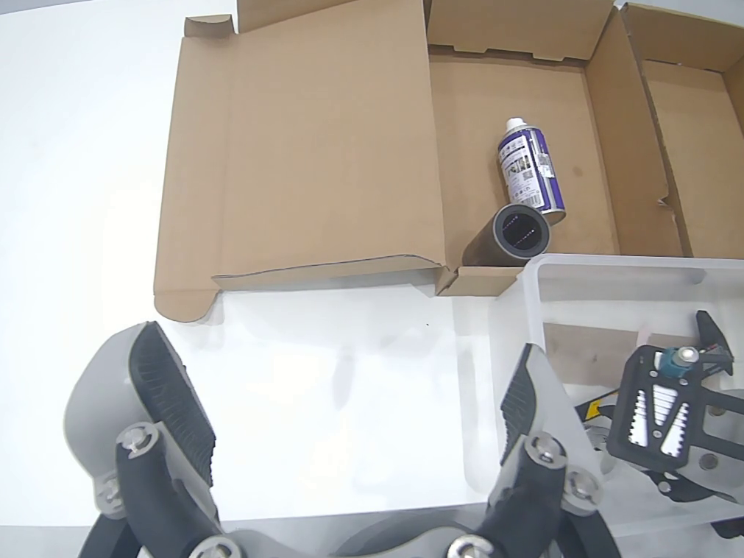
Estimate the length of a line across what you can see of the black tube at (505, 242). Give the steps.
Real size ≈ 4.9 cm
Opposite edges: (505, 206), (505, 266)
Apparent size = 266 - 206 = 60 px
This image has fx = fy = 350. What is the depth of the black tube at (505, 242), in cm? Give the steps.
Depth = focal length × real size / apparent size = 350 × 4.9 / 60 = 28.6 cm
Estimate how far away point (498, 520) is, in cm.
7.0
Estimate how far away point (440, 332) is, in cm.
34.2
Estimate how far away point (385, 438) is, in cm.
32.2
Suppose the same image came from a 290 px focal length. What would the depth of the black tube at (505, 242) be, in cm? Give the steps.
Depth = focal length × real size / apparent size = 290 × 4.9 / 60 = 23.7 cm
